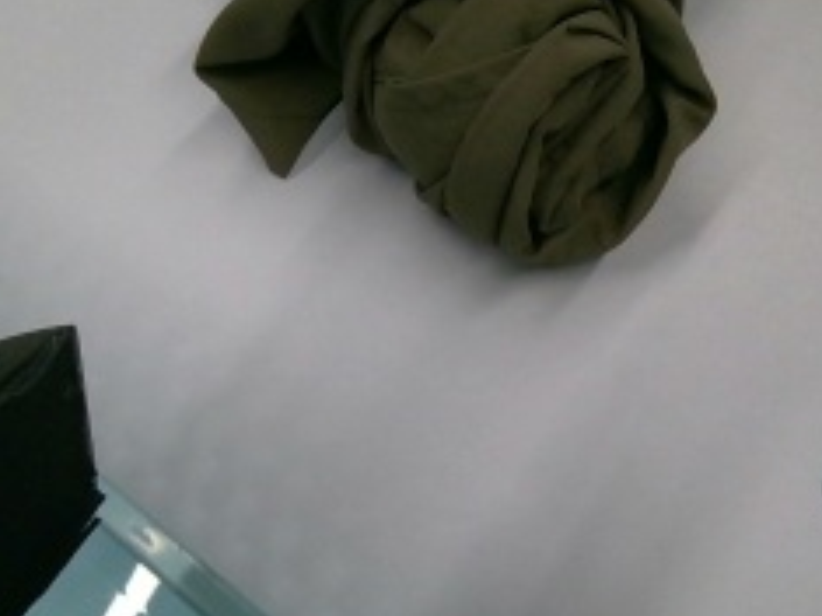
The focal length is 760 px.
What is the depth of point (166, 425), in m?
0.208
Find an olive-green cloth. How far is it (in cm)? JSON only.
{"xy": [491, 36], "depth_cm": 17.4}
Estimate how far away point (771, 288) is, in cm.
20.9
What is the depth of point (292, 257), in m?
0.227
